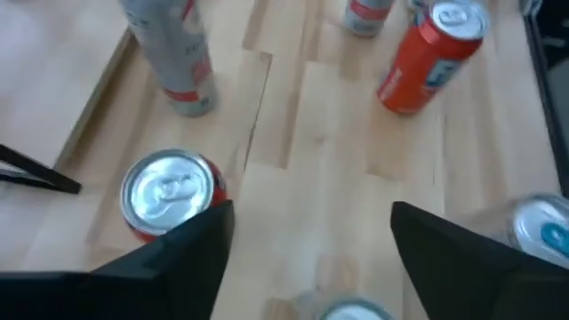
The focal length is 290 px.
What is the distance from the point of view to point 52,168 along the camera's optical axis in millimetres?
245

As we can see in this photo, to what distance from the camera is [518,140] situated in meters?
0.353

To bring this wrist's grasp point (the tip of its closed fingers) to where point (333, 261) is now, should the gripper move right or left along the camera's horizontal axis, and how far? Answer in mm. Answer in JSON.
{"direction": "right", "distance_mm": 35}

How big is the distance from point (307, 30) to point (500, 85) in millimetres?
275

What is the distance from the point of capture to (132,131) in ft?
1.026

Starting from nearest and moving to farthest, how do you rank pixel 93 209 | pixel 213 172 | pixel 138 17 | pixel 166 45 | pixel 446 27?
1. pixel 213 172
2. pixel 138 17
3. pixel 166 45
4. pixel 446 27
5. pixel 93 209

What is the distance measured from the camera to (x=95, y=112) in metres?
0.317

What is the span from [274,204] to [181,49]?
0.547 feet

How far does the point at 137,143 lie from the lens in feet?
1.011

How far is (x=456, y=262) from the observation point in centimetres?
7.1

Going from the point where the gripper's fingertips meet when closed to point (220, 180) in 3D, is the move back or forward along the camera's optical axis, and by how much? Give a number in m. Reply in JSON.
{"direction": "forward", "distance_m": 0.076}

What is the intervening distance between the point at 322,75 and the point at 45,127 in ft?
0.970

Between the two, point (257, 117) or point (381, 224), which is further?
point (257, 117)

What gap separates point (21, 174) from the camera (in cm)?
25.3

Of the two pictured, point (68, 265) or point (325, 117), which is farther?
point (325, 117)

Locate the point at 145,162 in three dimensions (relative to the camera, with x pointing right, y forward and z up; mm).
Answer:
(-87, 176, 0)

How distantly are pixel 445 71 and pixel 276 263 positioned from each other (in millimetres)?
248

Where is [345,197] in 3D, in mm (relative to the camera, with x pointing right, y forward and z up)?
(62, 305, -37)

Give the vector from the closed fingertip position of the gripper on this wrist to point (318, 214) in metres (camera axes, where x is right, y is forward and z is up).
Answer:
(0.022, 0.186, -0.034)

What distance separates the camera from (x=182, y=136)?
316mm

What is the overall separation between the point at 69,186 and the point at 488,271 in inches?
12.79

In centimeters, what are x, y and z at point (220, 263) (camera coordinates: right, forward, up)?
(-2.1, 9.0, -3.2)

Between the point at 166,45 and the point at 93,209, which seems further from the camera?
the point at 93,209

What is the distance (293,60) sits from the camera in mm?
371

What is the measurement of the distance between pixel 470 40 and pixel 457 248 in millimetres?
251

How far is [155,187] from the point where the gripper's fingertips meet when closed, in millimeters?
107

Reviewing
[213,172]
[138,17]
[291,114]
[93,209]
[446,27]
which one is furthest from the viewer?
[291,114]
